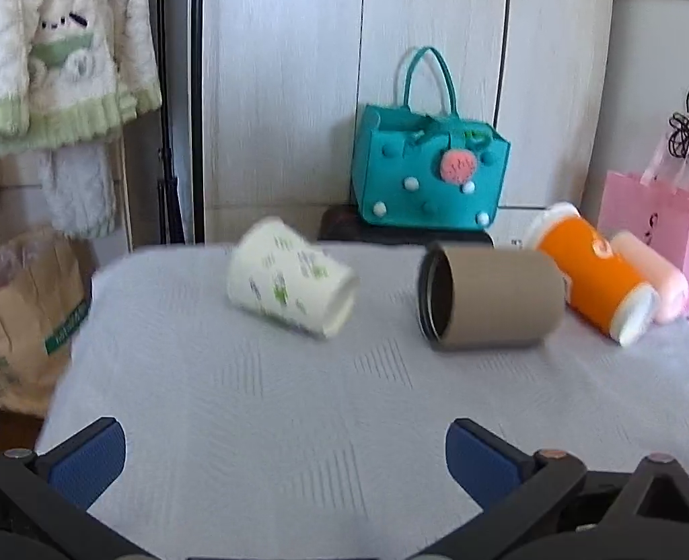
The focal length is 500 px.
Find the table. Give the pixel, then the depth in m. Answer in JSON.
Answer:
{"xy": [274, 429], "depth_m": 0.282}

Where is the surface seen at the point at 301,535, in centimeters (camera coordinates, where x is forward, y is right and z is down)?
(22.0, -1.8, 12.3)

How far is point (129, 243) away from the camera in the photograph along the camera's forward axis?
116.5 centimetres

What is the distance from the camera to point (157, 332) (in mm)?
345

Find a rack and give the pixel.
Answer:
(163, 58)

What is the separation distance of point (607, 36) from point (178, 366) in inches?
52.26

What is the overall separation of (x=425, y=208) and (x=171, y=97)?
666 mm

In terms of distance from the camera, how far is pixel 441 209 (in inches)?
38.48

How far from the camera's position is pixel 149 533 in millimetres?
205

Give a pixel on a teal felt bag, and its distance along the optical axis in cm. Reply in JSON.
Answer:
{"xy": [428, 173], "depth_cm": 92.6}

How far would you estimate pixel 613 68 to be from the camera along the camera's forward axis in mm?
1130

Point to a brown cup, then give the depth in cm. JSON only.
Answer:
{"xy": [492, 299], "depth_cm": 34.1}

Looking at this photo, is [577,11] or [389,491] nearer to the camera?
[389,491]

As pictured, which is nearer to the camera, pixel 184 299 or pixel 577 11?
pixel 184 299

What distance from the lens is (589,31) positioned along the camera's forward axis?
1.066 meters

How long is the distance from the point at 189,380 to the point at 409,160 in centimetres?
69.9

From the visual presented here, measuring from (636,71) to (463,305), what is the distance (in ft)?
3.717

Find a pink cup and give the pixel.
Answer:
(654, 277)

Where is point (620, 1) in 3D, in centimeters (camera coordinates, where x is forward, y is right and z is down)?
(104.1, 76.3, -74.2)

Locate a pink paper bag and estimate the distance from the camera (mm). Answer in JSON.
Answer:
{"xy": [654, 227], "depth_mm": 964}

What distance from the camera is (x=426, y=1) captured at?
37.39 inches

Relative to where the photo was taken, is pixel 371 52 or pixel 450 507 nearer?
pixel 450 507

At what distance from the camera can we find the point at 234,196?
105.3 centimetres
